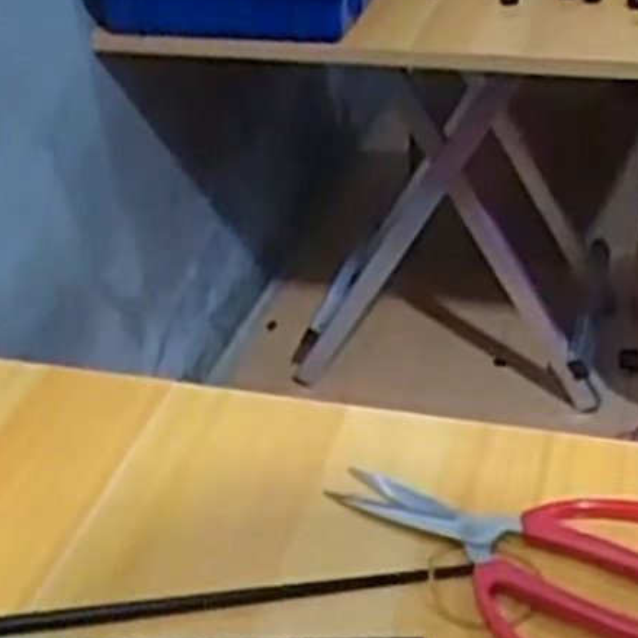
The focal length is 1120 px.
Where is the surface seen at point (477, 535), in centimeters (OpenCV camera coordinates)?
(6.6, 9.0, 46.4)

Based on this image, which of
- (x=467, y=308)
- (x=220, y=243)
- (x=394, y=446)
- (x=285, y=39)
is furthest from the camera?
(x=467, y=308)

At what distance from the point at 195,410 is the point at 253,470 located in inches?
2.08

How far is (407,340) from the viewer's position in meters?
1.490

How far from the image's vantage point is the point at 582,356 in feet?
4.390

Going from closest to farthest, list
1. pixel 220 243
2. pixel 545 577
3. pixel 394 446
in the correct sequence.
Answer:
pixel 545 577 < pixel 394 446 < pixel 220 243

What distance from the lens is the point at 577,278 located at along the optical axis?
1.532 metres

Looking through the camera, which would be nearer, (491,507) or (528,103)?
(491,507)

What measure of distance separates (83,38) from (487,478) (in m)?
0.695

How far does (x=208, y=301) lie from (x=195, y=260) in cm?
7.5

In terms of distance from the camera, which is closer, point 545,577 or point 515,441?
point 545,577

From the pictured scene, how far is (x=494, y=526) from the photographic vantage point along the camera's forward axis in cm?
46.5

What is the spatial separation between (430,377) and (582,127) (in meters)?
0.382

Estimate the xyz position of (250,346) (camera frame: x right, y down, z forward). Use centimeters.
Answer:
(-9.4, 3.8, 154.6)

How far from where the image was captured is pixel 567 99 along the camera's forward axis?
1219mm

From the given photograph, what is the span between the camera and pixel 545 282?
1506mm

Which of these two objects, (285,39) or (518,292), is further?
(518,292)

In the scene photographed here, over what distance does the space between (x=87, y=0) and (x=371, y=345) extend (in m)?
0.612

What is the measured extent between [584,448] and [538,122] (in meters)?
0.845

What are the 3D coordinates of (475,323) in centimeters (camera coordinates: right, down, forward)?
(22.1, 0.6, 157.8)

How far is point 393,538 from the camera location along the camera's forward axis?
471 millimetres

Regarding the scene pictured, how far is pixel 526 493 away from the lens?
47.9 centimetres

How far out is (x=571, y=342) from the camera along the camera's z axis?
4.365ft
